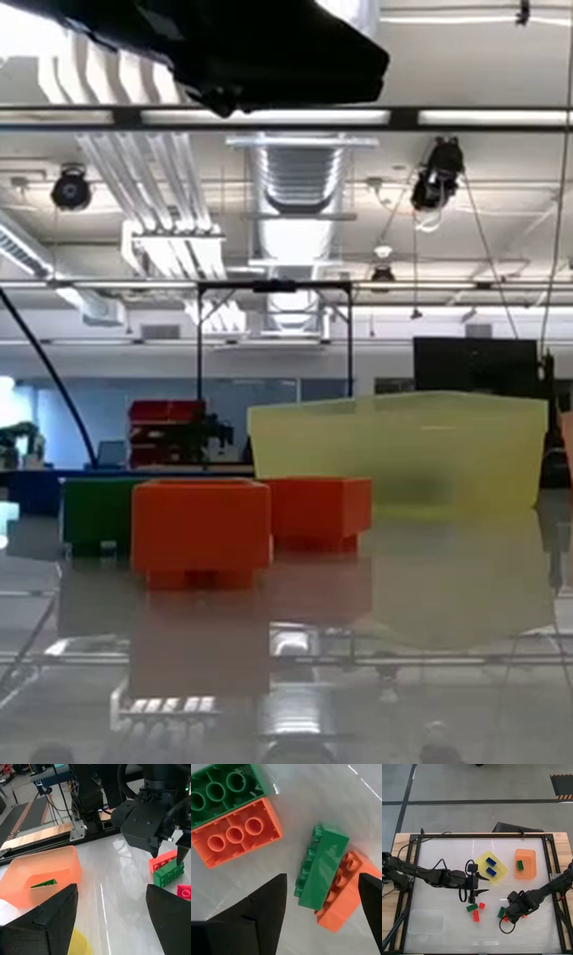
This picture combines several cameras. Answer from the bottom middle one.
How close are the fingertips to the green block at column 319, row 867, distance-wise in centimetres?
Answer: About 2.4 centimeters
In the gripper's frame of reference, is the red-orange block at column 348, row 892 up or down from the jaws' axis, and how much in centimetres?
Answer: Down: 2.3 centimeters
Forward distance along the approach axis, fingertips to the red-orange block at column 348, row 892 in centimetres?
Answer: About 2.5 centimeters
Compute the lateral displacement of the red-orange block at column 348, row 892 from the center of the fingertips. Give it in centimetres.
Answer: Right: 1.8 centimeters
